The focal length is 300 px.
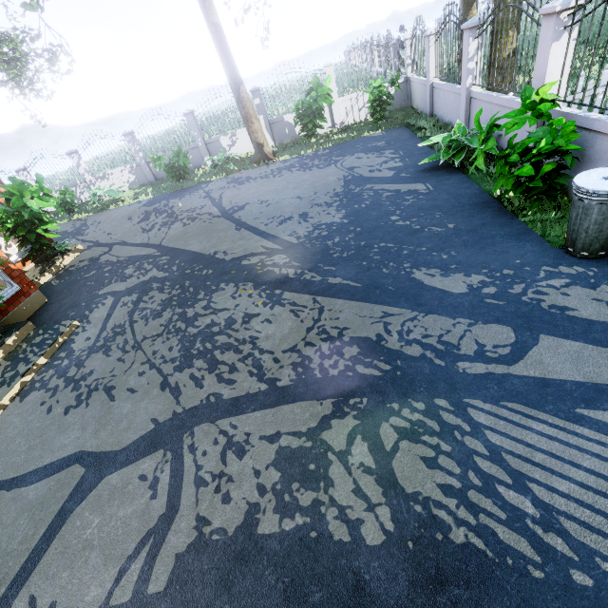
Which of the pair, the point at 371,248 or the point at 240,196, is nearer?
the point at 371,248

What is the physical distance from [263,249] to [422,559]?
5.70m

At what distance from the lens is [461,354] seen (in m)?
3.35

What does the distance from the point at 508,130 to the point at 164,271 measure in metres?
7.39

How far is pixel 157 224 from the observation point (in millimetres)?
10336

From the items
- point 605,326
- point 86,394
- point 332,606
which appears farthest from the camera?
point 86,394

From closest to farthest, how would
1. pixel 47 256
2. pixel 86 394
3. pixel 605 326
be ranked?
pixel 605 326
pixel 86 394
pixel 47 256

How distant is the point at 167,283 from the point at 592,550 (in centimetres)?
705

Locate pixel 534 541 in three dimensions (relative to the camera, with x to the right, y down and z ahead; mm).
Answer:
(1575, 1627, 2078)

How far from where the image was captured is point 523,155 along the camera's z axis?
15.4 ft

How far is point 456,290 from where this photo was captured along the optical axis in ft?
13.5

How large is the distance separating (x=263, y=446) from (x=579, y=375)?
3.12 meters

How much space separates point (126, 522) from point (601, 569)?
373 cm

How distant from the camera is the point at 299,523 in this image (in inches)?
99.5

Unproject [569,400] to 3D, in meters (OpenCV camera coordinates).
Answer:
(2.36, 0.86, 2.70)

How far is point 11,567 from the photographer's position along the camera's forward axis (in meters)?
2.88

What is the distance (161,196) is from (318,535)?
14560mm

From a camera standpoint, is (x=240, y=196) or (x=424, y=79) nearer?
(x=240, y=196)

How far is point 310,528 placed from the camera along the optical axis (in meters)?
2.48

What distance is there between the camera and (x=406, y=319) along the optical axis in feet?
13.0

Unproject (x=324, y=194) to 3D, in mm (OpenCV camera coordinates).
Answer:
(557, -2992, 8289)

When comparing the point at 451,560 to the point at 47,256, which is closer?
the point at 451,560

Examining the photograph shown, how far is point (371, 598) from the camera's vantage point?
6.82 ft
